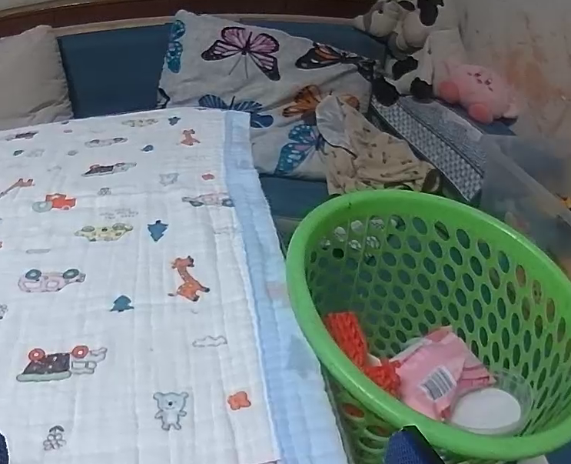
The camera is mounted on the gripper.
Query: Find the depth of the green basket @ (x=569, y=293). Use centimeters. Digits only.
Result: 36.2
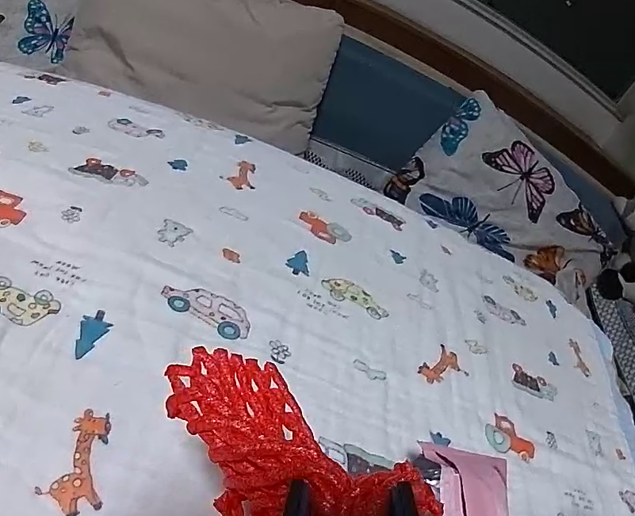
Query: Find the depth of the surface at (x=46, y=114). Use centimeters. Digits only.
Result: 36.7
